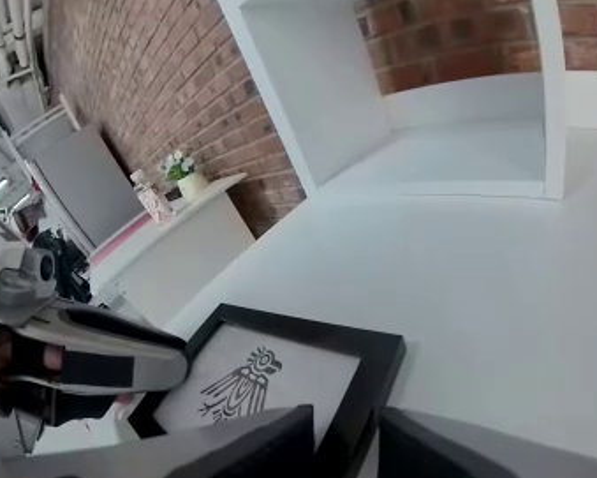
### What distance is there between the surface at x=245, y=201 and the surface at x=236, y=357 in millimetres?
About 1037 millimeters

### Find the depth of the surface at x=236, y=357. Give it in millimetres.
About 163 millimeters

### Where along the depth axis is the surface at x=125, y=131, counting from the camera in millimetres?
About 1562 millimeters

